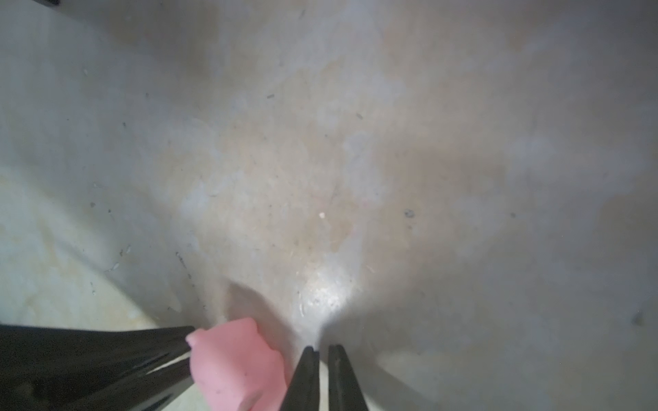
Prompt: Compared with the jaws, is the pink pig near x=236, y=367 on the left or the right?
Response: left

